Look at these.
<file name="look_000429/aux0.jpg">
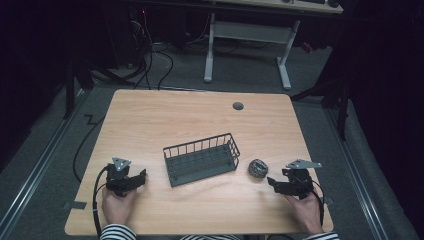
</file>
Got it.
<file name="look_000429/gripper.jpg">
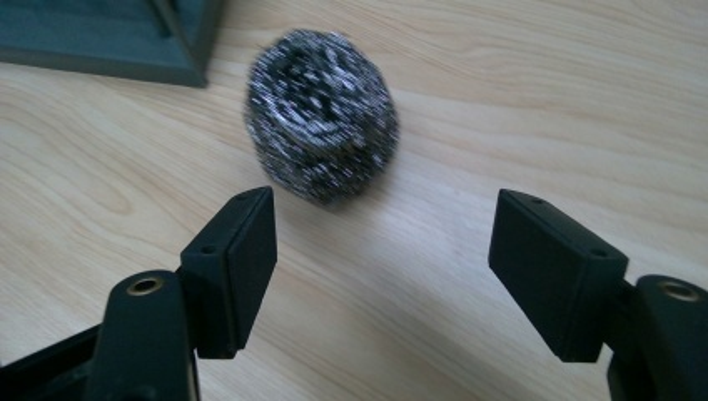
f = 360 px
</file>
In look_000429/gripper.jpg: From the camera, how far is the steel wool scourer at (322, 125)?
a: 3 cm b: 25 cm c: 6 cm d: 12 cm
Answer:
d
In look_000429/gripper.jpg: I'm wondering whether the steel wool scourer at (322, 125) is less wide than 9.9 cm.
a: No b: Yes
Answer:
b
